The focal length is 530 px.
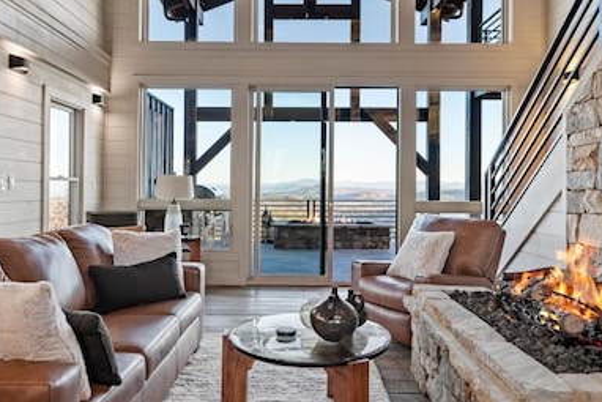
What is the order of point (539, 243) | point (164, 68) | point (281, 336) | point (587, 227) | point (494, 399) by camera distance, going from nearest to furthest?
point (494, 399) < point (281, 336) < point (587, 227) < point (539, 243) < point (164, 68)

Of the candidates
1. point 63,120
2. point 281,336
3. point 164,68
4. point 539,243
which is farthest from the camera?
point 164,68

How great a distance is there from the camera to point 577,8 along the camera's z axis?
12.3 ft

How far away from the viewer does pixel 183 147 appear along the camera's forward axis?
6.38 m

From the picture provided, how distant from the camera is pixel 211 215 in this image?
6.37 m

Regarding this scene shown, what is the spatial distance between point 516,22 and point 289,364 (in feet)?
17.7

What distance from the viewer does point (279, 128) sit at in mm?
6437

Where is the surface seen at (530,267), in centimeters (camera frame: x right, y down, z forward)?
(184, 53, 435)

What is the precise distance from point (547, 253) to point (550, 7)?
346 centimetres

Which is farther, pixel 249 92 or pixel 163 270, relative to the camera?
pixel 249 92

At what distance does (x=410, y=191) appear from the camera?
6.31 meters

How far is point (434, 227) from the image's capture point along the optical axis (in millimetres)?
4648

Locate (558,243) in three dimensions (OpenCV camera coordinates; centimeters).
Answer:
(180, 29, 380)

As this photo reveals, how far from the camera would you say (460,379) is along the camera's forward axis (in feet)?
8.20

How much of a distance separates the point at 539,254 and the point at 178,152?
13.5ft

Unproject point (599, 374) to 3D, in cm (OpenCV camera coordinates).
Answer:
(106, 61, 194)

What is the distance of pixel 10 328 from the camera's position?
1.83 meters

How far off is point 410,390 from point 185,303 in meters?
1.49

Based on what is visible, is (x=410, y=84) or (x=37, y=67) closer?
(x=37, y=67)

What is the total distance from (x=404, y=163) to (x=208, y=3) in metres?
3.03

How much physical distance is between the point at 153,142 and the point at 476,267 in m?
4.04

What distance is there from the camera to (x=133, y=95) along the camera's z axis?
20.3ft

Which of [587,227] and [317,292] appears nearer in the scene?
[587,227]
